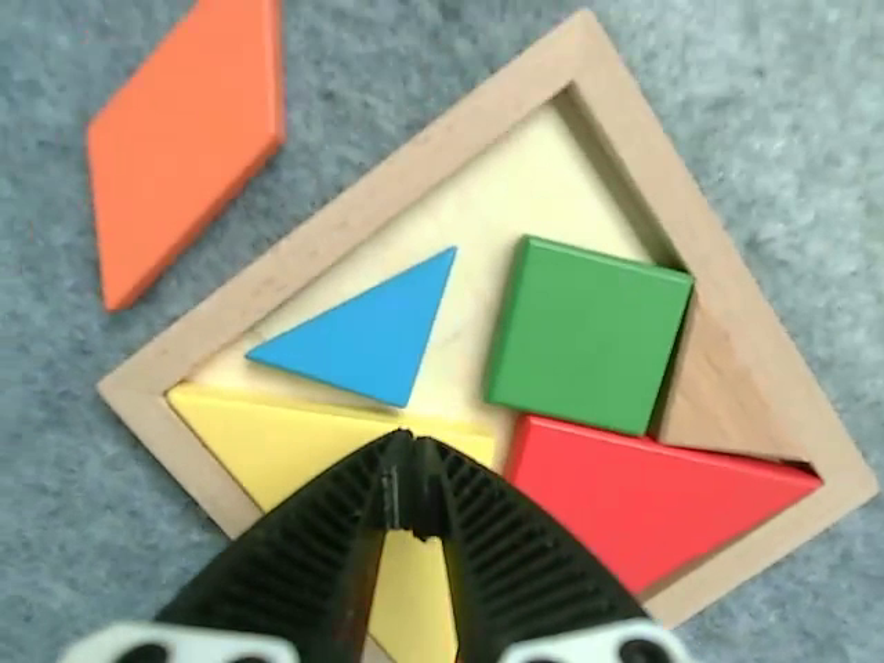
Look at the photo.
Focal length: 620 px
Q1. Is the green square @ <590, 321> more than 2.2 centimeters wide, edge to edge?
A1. yes

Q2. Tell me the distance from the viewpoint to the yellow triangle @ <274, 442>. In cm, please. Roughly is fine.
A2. From the lens, the yellow triangle @ <274, 442> is about 13 centimeters away.

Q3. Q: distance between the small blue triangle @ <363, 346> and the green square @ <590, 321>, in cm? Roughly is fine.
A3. The small blue triangle @ <363, 346> and the green square @ <590, 321> are 5 centimeters apart.

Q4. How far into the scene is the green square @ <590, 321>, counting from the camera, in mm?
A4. In camera coordinates, the green square @ <590, 321> has a depth of 124 millimeters.

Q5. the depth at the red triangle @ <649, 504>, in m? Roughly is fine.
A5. The red triangle @ <649, 504> has a depth from the camera of 0.13 meters.

